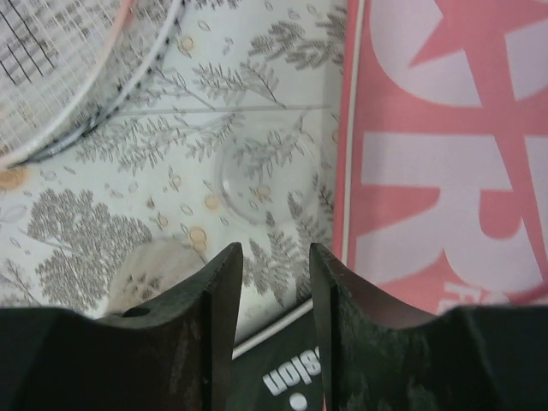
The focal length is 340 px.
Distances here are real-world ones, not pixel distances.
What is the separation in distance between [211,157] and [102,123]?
0.075 m

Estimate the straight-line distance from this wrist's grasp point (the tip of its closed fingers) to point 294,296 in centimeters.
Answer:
7.5

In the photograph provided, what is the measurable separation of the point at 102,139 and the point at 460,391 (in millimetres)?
233

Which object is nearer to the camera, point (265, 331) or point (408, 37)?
point (408, 37)

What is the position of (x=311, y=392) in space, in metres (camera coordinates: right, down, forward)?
(0.021, 0.115, 0.209)

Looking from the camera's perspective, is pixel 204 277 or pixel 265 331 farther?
pixel 265 331

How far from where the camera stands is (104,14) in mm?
199

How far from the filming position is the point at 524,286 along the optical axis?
169 mm

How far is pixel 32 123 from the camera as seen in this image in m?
0.204

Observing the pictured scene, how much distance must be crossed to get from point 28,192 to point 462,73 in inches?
10.87

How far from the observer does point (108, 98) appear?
205 millimetres

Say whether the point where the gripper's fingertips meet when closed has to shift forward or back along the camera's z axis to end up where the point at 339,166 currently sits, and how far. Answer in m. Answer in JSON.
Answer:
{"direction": "forward", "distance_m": 0.033}

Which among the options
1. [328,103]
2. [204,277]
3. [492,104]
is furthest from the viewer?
[328,103]

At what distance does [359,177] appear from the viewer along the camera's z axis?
7.02 inches

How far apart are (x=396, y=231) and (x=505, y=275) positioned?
0.194 ft

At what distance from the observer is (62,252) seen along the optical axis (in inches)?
9.07

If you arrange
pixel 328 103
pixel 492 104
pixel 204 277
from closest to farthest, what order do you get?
pixel 204 277, pixel 492 104, pixel 328 103

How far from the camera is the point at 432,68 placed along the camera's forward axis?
6.63 inches

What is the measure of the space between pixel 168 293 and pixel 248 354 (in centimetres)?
13.5

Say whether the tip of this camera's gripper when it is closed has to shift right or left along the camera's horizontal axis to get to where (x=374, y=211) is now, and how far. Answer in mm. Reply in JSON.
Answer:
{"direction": "right", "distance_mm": 53}

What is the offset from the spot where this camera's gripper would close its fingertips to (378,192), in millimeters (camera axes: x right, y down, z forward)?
(55, -28, 28)

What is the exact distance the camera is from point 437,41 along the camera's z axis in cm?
16.6

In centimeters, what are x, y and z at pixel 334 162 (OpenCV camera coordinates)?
(3.4, -2.8, 20.0)

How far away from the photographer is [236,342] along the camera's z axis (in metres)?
0.221

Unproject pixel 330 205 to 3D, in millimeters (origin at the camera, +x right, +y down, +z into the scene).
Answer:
(32, -2, 203)

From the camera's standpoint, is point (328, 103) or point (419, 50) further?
point (328, 103)

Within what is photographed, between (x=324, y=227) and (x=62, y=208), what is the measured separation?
17.6 cm
